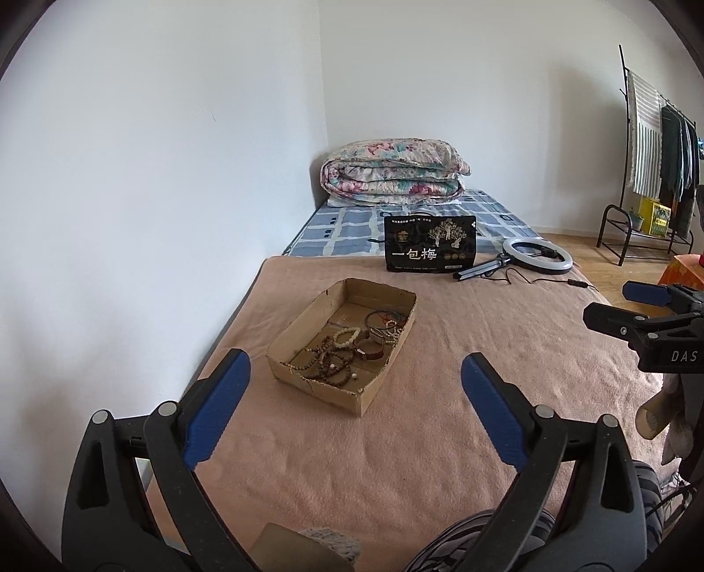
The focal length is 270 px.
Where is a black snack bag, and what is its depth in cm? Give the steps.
Position in the image: (419, 243)
Endpoints: (430, 215), (430, 272)
Apparent span = 272 − 215 = 57 px
Real span ≈ 14.5 cm
Depth = focal length × real span ÷ apparent span = 270 × 14.5 ÷ 57 = 68.7 cm
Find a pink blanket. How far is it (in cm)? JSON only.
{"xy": [390, 477], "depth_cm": 27.0}
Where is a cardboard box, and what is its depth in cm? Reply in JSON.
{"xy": [348, 300], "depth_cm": 59.6}
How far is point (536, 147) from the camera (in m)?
1.449
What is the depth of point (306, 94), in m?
1.093
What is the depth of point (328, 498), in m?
0.248
